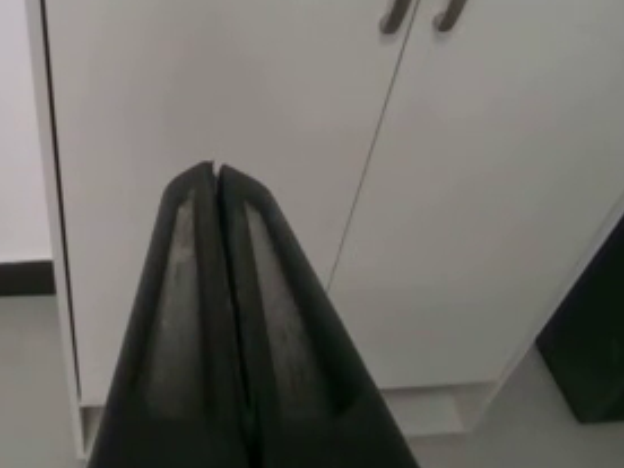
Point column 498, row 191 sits 62.9 centimetres from the camera.
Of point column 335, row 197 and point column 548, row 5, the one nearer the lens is point column 548, row 5.
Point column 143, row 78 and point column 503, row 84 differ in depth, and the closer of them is point column 143, row 78.
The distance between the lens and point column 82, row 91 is 44.4 centimetres.
